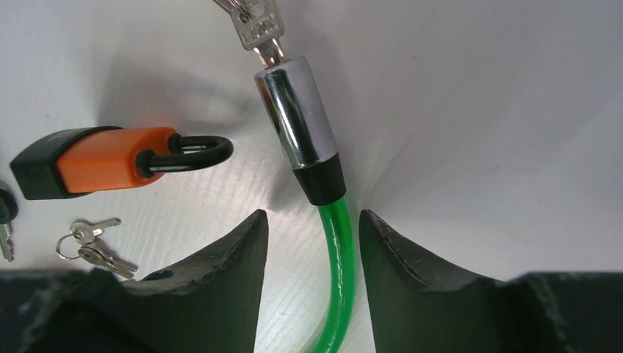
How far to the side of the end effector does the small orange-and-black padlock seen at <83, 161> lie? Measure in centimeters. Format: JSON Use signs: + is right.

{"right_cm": -8.1}

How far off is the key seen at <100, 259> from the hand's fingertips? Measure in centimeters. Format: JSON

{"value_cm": 12.9}

